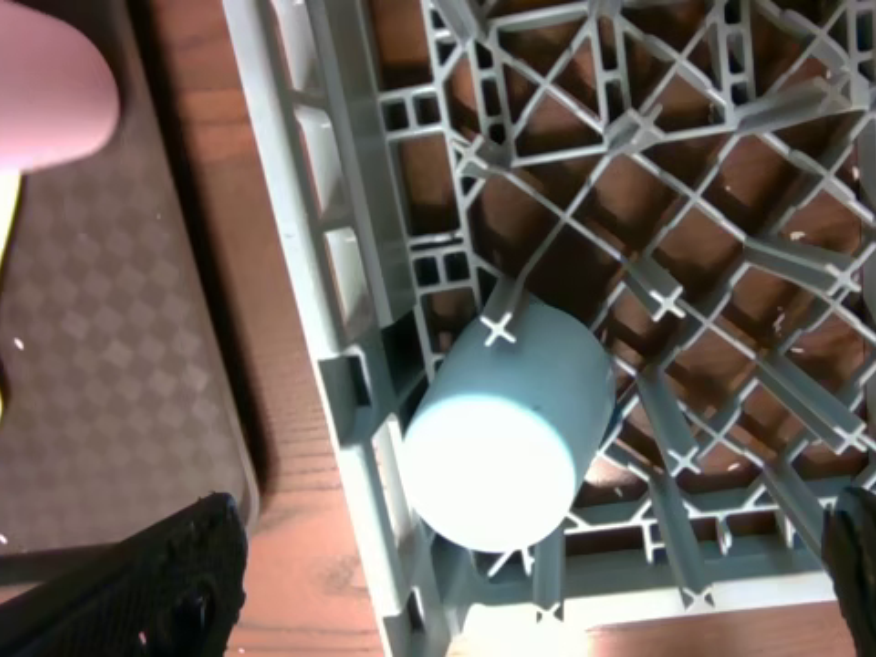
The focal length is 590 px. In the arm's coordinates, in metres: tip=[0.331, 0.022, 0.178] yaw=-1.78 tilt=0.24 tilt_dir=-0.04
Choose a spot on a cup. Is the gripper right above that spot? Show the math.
Cup: pixel (506, 429)
Spot straight below the gripper: (537, 376)
Error right in the image ≈ -0.008 m
Error up in the image ≈ -0.013 m
Image right, in the arm's axes = (cos(yaw), sin(yaw)) = (cos(-1.78), sin(-1.78)) = (-0.208, -0.978)
Image up, in the arm's axes = (-sin(yaw), cos(yaw)) = (0.978, -0.208)
Move = error right × image right + error up × image up = -0.008 × (-0.208, -0.978) + (-0.013) × (0.978, -0.208) = (-0.011, 0.011) m
New position = tip + move = (0.331, 0.022) + (-0.011, 0.011) = (0.320, 0.033) m
Length of the move = √((-0.011)² + 0.011²) = 0.016 m
Lined up (within 0.02 m)? 0.016 < 0.02, so yes
